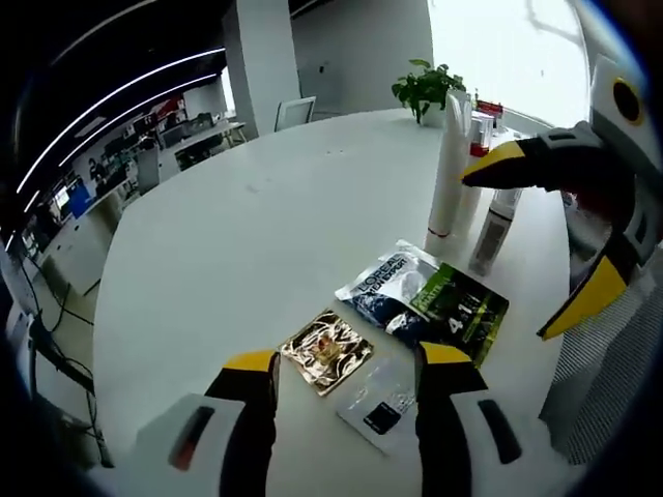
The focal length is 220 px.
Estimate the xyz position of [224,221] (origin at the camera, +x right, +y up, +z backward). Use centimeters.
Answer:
(-20.9, 5.0, -36.7)

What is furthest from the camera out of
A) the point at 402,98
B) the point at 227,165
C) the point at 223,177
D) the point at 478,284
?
the point at 402,98

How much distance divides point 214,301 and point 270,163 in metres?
0.461

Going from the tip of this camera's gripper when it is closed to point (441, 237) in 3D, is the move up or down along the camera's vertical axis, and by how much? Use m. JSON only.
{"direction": "up", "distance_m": 0.062}

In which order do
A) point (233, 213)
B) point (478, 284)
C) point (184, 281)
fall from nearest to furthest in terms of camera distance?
point (478, 284) → point (184, 281) → point (233, 213)

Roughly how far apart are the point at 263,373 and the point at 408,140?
0.745m

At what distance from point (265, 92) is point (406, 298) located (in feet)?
9.635

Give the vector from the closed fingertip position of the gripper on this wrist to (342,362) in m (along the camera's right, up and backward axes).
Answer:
(0.007, -0.049, -0.047)

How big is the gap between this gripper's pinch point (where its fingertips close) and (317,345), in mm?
74

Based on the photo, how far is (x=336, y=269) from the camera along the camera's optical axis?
25.4cm

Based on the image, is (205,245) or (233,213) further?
(233,213)

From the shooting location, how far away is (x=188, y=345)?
0.187 m

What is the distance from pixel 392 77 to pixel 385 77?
0.090 metres

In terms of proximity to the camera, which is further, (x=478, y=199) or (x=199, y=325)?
(x=478, y=199)

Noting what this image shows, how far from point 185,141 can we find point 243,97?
3.027ft

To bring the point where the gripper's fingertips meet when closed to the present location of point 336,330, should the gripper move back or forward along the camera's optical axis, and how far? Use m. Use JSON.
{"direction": "forward", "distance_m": 0.071}

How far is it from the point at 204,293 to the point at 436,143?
743 millimetres

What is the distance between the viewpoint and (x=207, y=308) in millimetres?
225

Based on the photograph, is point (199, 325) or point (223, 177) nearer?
point (199, 325)

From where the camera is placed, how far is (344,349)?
7.12 inches

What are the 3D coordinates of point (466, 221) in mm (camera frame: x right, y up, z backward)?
(168, 35, -246)

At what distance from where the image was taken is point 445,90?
2.197ft

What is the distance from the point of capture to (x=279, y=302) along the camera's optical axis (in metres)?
0.226

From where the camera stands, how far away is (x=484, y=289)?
0.656 feet

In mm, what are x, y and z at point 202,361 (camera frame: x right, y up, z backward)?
(-139, -118, -173)

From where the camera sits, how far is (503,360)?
14.2 centimetres

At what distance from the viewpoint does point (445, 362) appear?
79mm
